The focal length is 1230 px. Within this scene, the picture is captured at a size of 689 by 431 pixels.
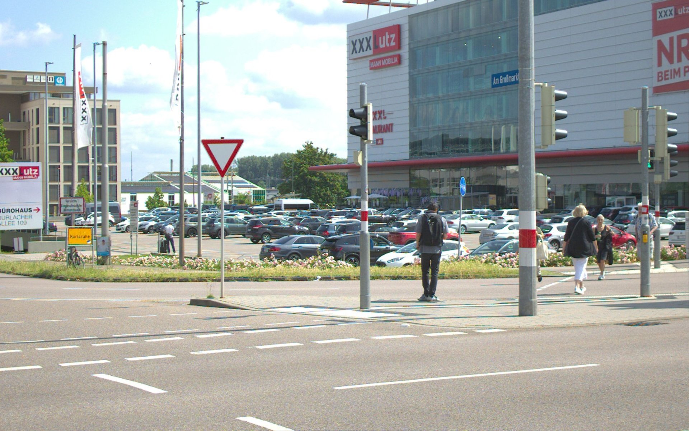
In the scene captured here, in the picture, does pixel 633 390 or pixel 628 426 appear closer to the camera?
pixel 628 426

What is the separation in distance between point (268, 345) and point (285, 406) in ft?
14.6

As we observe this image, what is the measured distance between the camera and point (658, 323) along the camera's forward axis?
50.7 ft

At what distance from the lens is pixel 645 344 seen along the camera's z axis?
1321cm

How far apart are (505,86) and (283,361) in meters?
6.80

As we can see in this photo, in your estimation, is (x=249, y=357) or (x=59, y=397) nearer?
(x=59, y=397)

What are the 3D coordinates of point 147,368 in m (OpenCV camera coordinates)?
(-1.95, 1.56, 12.29)

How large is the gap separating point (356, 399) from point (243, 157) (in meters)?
13.9

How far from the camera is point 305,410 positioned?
30.3ft

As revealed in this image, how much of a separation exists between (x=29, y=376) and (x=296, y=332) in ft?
14.1

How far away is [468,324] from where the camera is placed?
51.4 ft

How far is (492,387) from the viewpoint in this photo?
10097mm

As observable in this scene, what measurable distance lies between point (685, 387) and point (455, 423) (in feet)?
7.78

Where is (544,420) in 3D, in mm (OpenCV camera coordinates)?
(1388, 1423, 8446)

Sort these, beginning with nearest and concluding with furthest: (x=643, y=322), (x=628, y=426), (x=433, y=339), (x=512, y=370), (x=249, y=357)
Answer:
(x=628, y=426)
(x=512, y=370)
(x=249, y=357)
(x=433, y=339)
(x=643, y=322)

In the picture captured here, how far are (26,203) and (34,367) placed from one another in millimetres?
67801

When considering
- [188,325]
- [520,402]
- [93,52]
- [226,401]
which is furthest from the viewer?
[93,52]

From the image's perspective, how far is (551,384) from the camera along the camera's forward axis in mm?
10268

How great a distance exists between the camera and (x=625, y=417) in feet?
27.6

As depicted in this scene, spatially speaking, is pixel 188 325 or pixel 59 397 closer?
pixel 59 397

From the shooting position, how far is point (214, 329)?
16414mm

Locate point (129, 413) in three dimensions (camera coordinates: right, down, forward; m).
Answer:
(-1.62, 1.54, 9.39)

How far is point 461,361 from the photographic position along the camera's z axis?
12.1m
